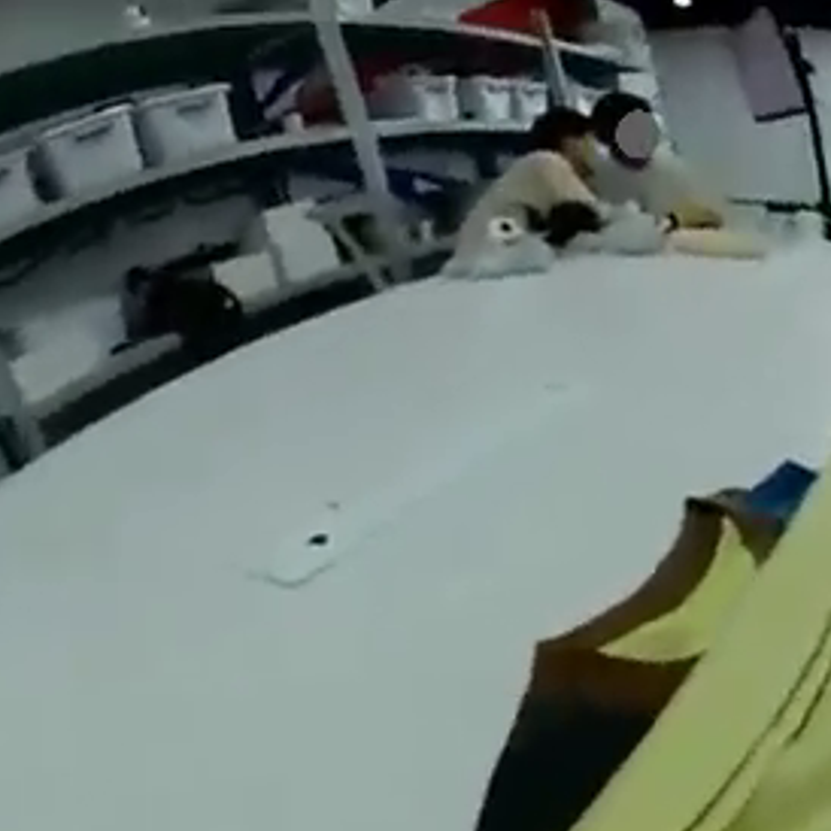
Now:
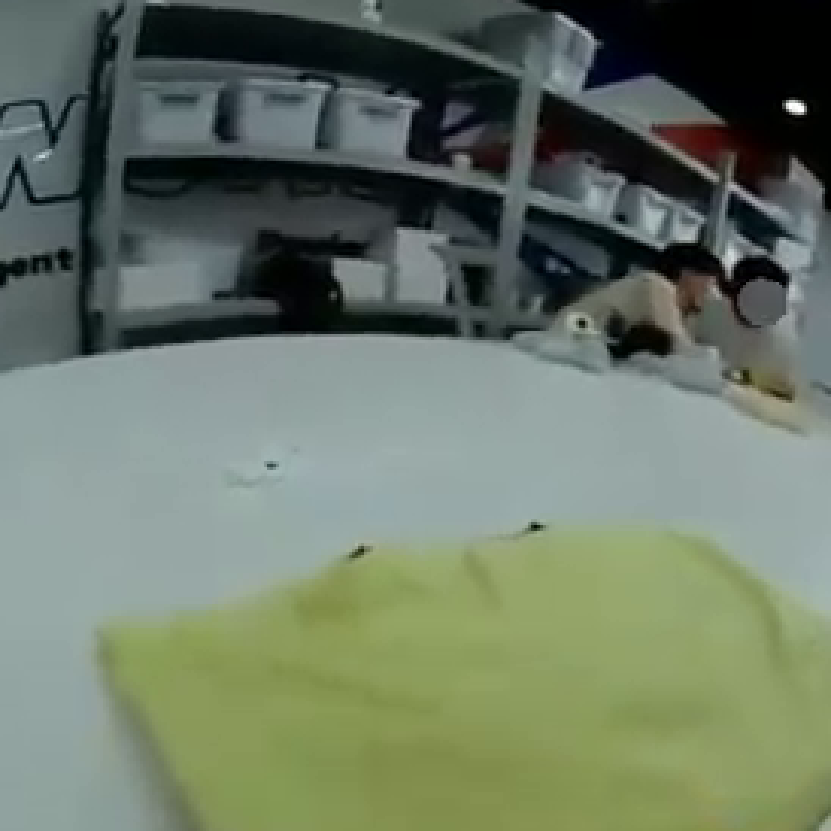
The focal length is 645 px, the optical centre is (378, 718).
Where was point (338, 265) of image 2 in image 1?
[219, 272]
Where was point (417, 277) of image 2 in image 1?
[302, 251]
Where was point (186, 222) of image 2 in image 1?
[50, 295]
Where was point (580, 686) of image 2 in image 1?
out of view
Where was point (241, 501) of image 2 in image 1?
[308, 616]
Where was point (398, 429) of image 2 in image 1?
[421, 423]
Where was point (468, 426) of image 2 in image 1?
[491, 387]
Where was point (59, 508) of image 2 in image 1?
[72, 718]
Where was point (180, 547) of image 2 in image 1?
[272, 731]
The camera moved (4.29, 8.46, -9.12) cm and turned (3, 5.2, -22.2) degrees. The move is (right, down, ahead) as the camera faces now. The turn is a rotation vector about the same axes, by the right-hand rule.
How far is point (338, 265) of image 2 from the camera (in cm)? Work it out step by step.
Match in image 1: (219, 272)
Lens distortion: too large to triangulate
Estimated depth: about 187.3 cm
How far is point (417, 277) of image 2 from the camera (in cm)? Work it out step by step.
Match in image 1: (302, 251)
Lens distortion: too large to triangulate
Estimated depth: about 198.9 cm
